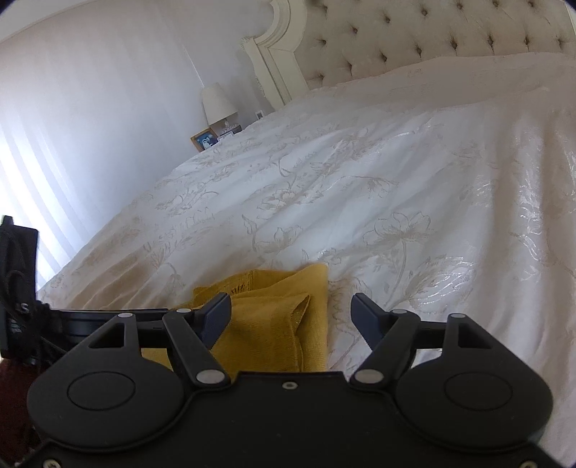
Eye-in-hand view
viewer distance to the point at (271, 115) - 101.5 centimetres.
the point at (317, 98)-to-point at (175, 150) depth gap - 69.1 centimetres.
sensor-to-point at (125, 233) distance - 57.0 centimetres.
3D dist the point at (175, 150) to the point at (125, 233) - 114.0 centimetres.
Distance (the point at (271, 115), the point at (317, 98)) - 25.1 centimetres.
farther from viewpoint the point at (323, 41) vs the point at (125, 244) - The point at (323, 41).
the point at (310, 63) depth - 107.2 centimetres.
